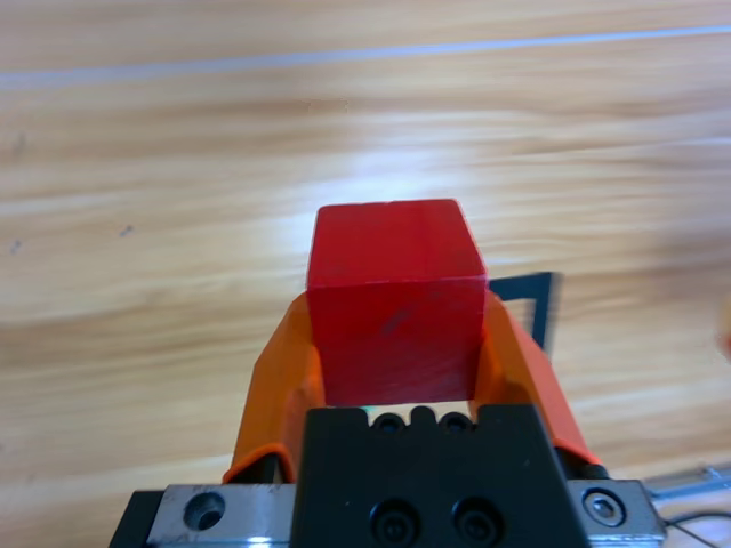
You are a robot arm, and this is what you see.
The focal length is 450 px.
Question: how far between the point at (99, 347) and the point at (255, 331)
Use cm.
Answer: 10.8 centimeters

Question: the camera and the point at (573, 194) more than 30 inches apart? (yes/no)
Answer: no

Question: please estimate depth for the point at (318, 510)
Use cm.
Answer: 6.4 centimeters

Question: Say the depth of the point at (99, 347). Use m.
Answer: 0.312 meters

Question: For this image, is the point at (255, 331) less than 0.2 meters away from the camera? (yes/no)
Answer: no

